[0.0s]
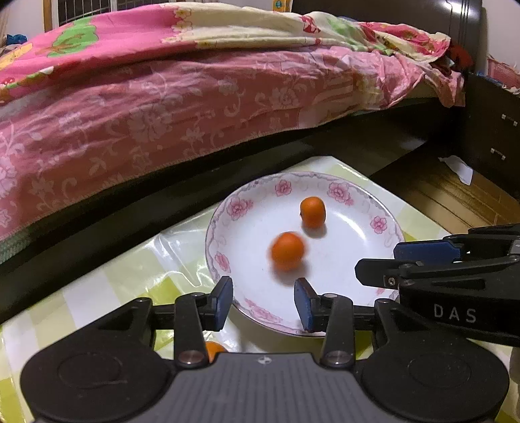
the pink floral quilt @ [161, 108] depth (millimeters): 210
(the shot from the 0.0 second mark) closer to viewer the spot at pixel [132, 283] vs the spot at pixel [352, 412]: spot at pixel [352, 412]
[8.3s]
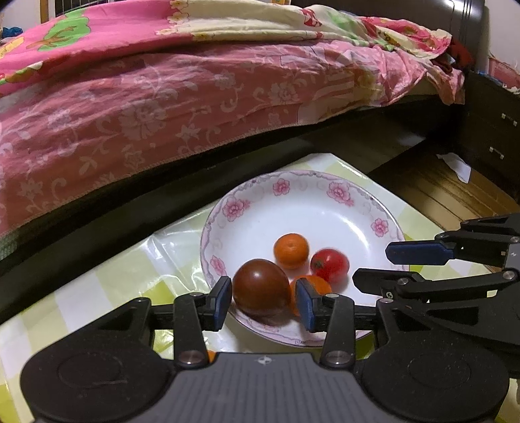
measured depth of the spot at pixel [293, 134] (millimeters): 308
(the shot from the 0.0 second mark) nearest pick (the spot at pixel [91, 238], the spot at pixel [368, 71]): spot at pixel [91, 238]
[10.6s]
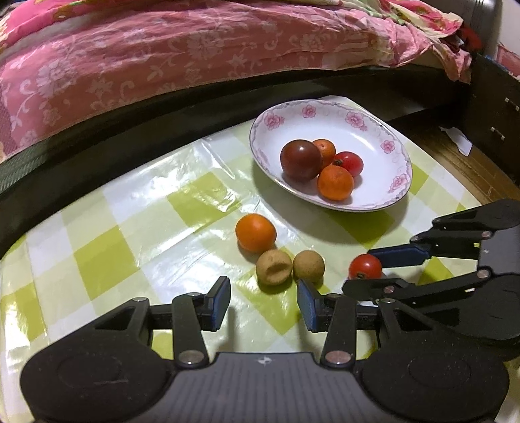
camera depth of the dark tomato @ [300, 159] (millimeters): 224
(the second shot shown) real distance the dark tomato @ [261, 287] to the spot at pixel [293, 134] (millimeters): 217
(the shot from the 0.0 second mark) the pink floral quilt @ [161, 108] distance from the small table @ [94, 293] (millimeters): 190
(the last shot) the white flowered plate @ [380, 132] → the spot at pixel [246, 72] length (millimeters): 185
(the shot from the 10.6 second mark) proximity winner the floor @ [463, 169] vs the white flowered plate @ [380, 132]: white flowered plate
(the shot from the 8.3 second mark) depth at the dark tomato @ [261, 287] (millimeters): 154
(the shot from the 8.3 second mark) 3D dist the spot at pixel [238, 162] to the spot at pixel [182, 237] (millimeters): 102
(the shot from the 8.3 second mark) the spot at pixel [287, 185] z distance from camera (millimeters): 267
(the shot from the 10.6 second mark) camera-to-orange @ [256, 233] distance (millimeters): 194
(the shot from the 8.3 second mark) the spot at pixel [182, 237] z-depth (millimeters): 240
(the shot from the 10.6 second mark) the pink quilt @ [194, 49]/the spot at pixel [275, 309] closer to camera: spot at pixel [275, 309]
